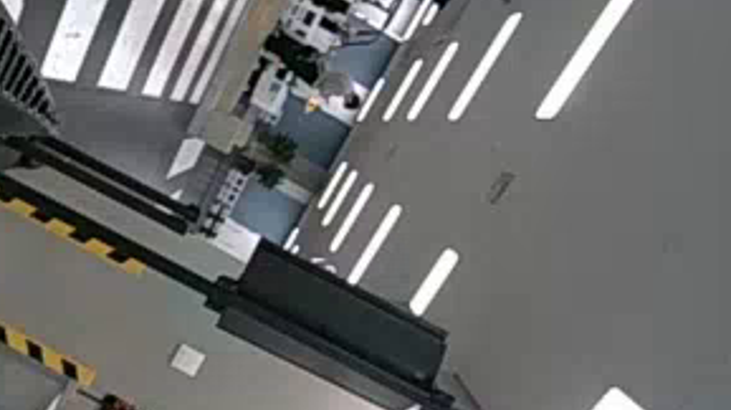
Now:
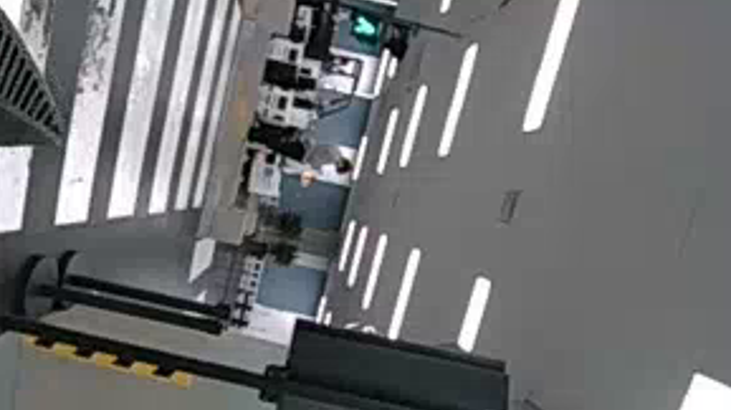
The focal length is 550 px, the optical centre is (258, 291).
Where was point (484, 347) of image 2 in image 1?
[433, 314]
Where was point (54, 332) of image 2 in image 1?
[15, 188]
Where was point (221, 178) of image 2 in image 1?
[225, 81]
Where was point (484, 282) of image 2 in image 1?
[452, 255]
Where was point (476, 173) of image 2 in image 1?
[478, 146]
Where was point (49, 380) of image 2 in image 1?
[0, 236]
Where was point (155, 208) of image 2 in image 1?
[150, 91]
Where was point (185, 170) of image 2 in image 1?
[190, 62]
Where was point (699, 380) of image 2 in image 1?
[613, 394]
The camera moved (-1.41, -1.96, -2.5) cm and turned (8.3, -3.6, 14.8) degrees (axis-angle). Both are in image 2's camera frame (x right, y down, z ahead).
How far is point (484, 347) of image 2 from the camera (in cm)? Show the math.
In image 1: (433, 314)
Lens distortion: small
With the camera's turn undone = (433, 314) rotated by (-8.3, 3.6, -14.8) degrees = (484, 343)
Disparity in y = 343 - 347 = -4 px, too small to triangulate
Estimated depth ~ 397.7 cm
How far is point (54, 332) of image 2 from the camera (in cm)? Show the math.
In image 1: (15, 188)
Lens distortion: small
With the camera's turn undone = (15, 188) rotated by (-8.3, 3.6, -14.8) degrees = (49, 328)
Disparity in x = 49 - 54 = -5 px, too small to triangulate
Estimated depth ~ 169.5 cm
